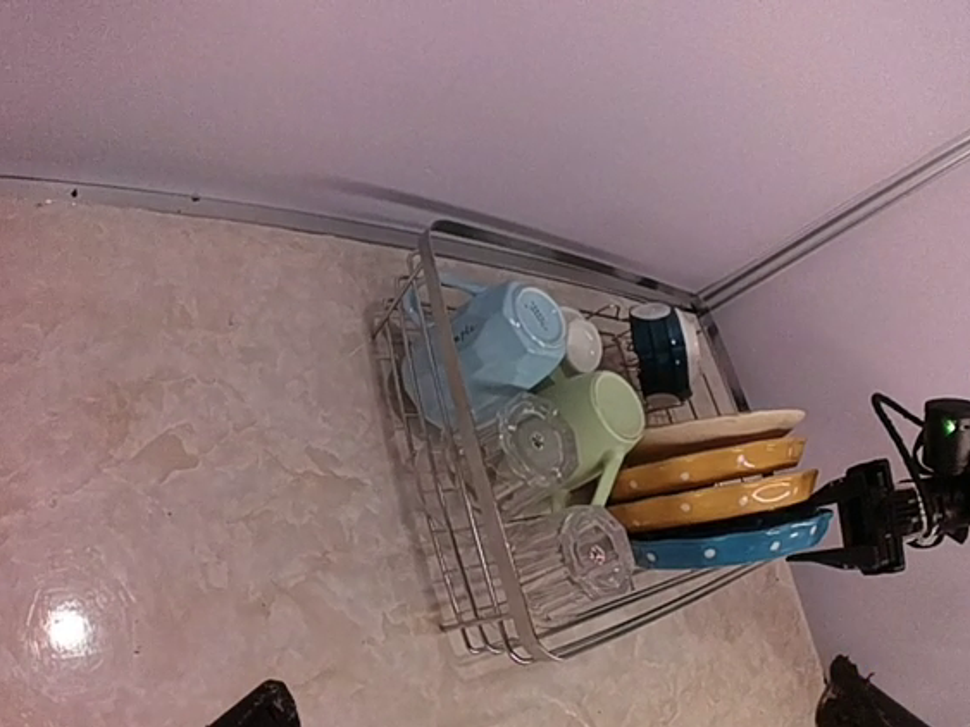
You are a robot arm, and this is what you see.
Input: If an object at the centre and the blue plate at [791, 538] were listed from right to left, would the blue plate at [791, 538] be listed after or before the centre object?
(A) before
(B) after
Output: A
Input: If the gripper is at the image centre, which way, left or right, must it move in the image to reach the blue plate at [791, 538]?
(A) left
(B) right
Output: B
